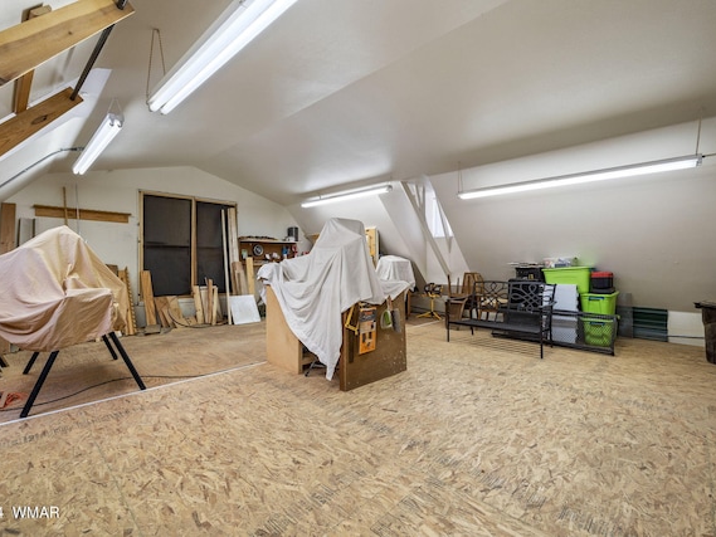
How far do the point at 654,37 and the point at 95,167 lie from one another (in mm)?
7720

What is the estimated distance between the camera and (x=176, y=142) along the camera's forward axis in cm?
513

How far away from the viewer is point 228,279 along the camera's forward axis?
24.3 ft

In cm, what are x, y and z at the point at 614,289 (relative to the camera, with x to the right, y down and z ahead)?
(431, 36, 535)

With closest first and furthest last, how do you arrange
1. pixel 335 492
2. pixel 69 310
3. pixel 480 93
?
pixel 335 492 < pixel 69 310 < pixel 480 93

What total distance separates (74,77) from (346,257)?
2790 mm

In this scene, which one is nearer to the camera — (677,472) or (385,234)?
(677,472)

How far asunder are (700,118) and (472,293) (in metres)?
3.88

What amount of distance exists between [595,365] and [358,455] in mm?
3504

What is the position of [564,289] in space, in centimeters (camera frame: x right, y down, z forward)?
(336, 35, 518)

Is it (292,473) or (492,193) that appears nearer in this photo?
(292,473)

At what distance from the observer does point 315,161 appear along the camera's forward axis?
18.7ft

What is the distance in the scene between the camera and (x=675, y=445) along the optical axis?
7.11ft

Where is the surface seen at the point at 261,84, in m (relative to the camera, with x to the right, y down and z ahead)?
(-1.04, -1.98, 3.46)

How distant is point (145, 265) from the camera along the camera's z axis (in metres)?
6.55

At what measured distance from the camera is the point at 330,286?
10.7ft

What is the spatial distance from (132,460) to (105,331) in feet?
4.21

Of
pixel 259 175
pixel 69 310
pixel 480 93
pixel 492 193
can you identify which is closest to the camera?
pixel 69 310

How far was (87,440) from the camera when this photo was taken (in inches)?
89.8

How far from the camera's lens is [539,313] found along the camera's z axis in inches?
186

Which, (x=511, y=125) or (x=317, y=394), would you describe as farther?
(x=511, y=125)

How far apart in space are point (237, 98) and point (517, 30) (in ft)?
9.64

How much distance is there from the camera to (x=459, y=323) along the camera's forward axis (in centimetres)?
487
